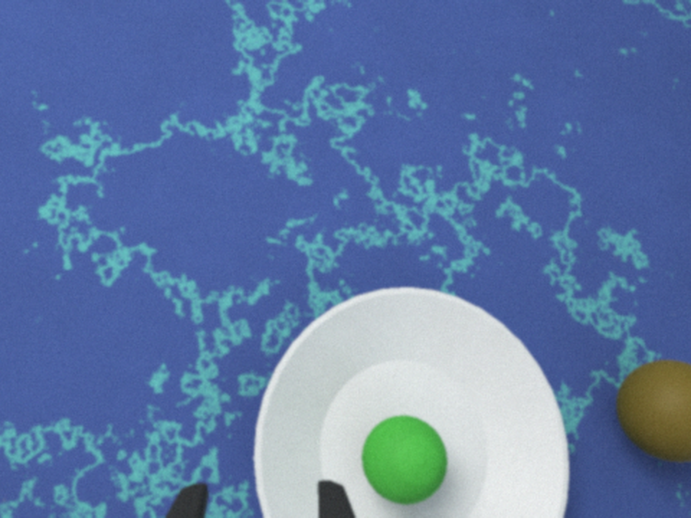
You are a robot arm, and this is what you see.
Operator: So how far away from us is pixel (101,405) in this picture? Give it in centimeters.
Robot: 30.6
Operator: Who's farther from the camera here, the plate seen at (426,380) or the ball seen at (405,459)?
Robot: plate
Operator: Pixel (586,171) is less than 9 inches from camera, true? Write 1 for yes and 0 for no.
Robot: 0
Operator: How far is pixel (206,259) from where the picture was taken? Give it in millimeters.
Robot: 341
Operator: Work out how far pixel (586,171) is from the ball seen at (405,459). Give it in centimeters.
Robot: 24.6
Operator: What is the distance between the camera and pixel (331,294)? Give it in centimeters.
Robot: 35.6
